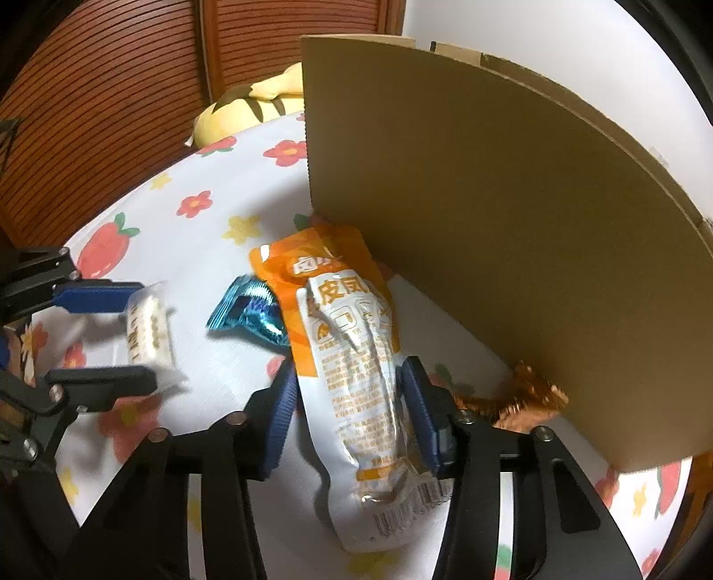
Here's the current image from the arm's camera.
If I'm looking through this camera, how far away is the blue foil snack seen at (250, 312)?
Answer:
I'd estimate 4.8 inches.
At what distance from the camera does the tall cardboard box seen at (490, 223) appear?
Answer:
It's 3.5 inches away.
how far away is the gold-brown wrapped candy seen at (526, 397) from the camera in this shot
Answer:
It's about 4.1 inches away.
Point (484, 156) or point (212, 203): which one is nearer the camera?
Answer:
Point (484, 156), by the look of it.
distance the gold-brown wrapped candy seen at (526, 397) and point (202, 81)
Answer:
It comes to 34.2 inches.
How much distance separates the camera from point (217, 105)?
Answer:
The depth is 15.8 inches.
Which is nearer in depth, point (134, 231) or point (241, 321)?
Answer:
The nearer one is point (241, 321).
